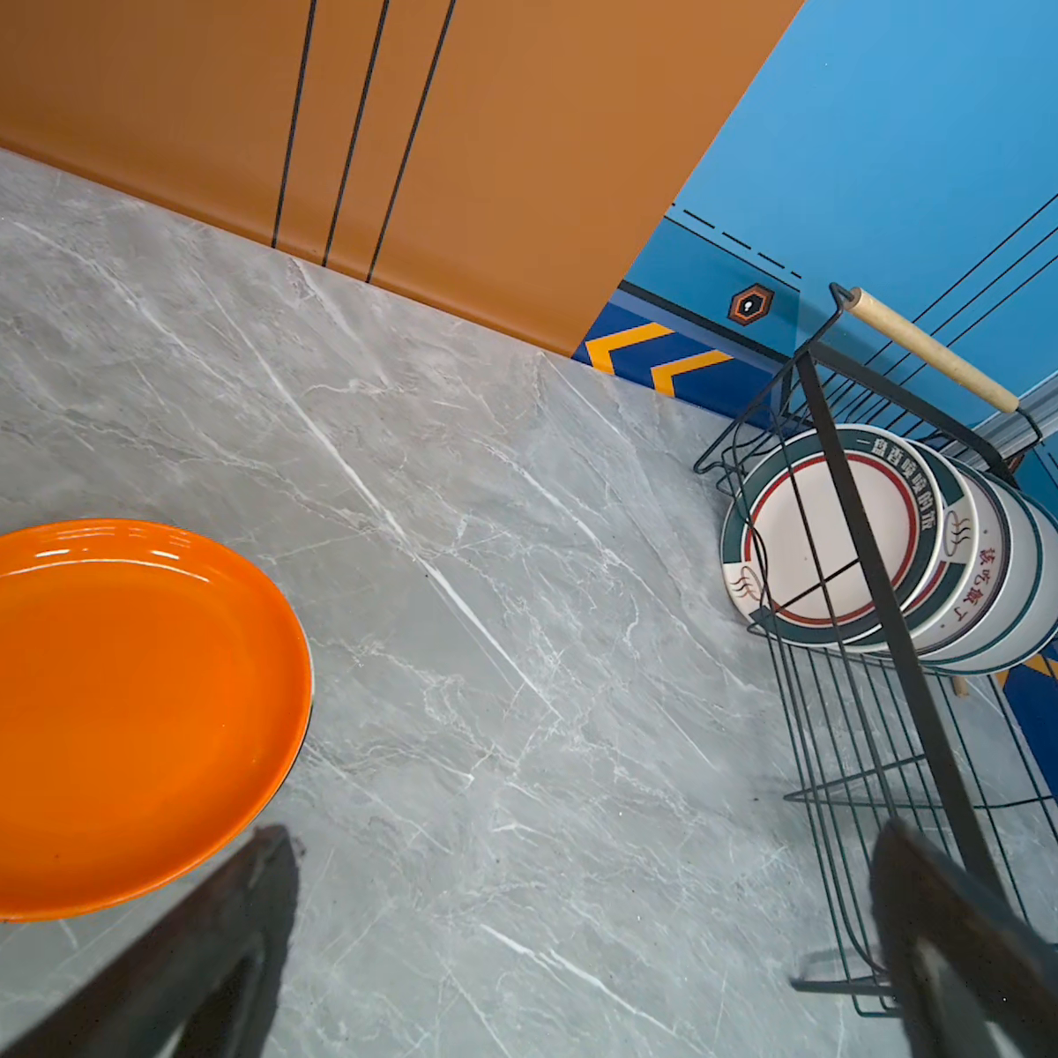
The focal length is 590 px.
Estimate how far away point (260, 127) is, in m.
0.406
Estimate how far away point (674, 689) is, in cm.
44.2
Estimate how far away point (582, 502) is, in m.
0.487
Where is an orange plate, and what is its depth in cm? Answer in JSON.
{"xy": [54, 716], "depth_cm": 23.9}
